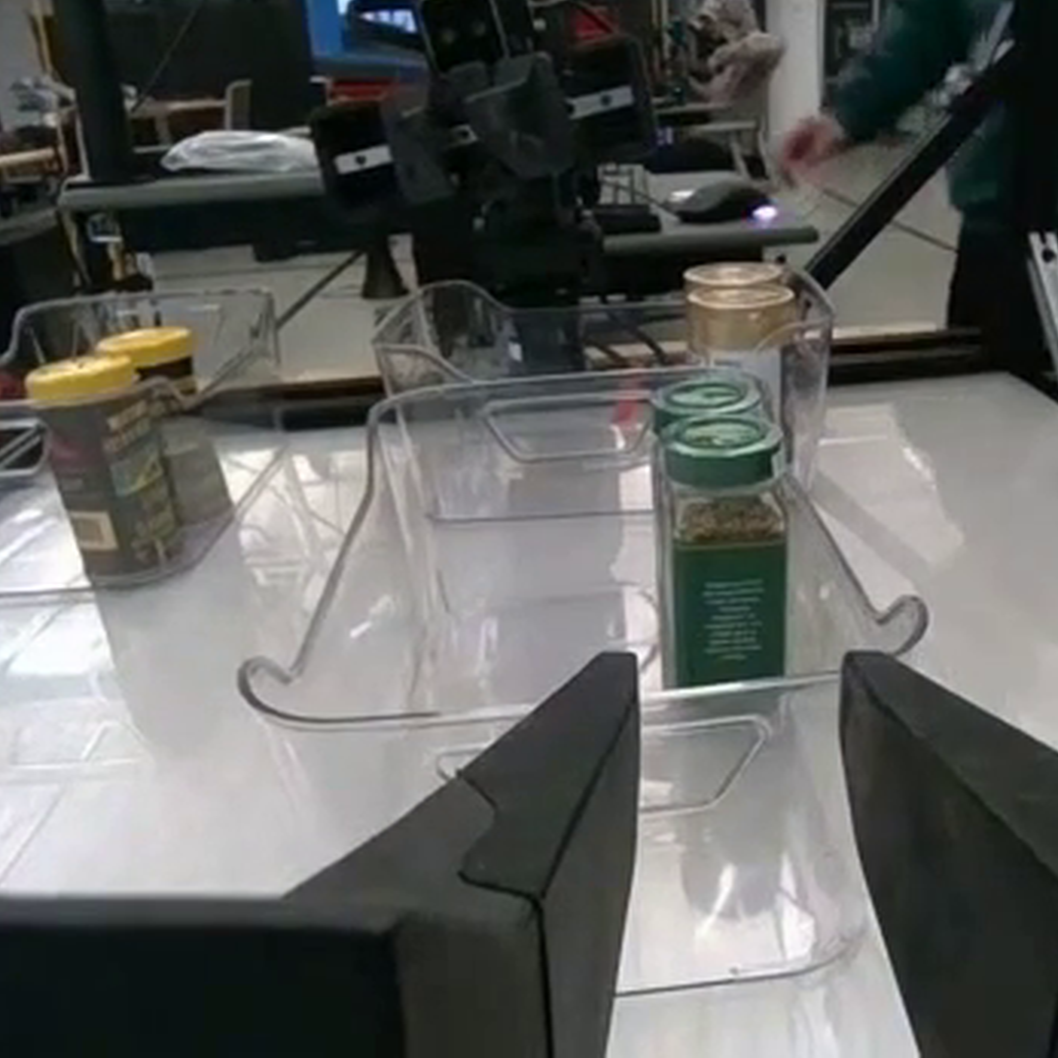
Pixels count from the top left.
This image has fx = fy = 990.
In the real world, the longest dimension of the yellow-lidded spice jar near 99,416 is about 114 mm.
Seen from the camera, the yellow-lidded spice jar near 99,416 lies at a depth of 488 mm.
